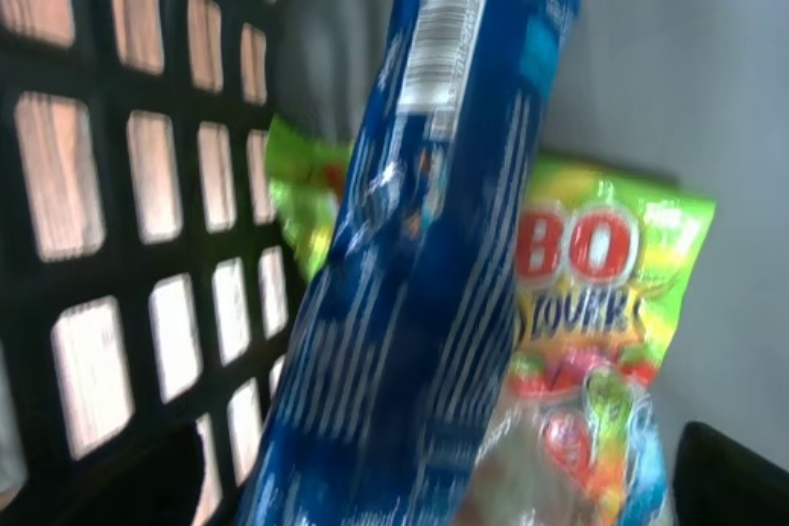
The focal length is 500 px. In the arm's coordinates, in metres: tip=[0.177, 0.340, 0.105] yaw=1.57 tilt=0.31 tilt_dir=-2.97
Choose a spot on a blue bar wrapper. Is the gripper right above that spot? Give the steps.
Blue bar wrapper: at (403, 332)
Where the gripper would land: (435, 404)
Offset right in the image ≈ -0.008 m
Offset up in the image ≈ 0.018 m
Image right, in the arm's axes = (cos(yaw), sin(yaw)) = (cos(1.57), sin(1.57)) = (0.001, 1.000)
Image up, in the arm's axes = (-sin(yaw), cos(yaw)) = (-1.000, 0.001)
Move = offset right * image right + offset up * image up = -0.008 * (0.001, 1.000) + 0.018 * (-1.000, 0.001) = (-0.018, -0.008) m
New position = tip + move = (0.177, 0.340) + (-0.018, -0.008) = (0.159, 0.332) m
Length of the move = sqrt((-0.018)^2 + (-0.008)^2) = 0.01970 m
Lined up (within 0.02 m)? 0.01970 < 0.02, so yes
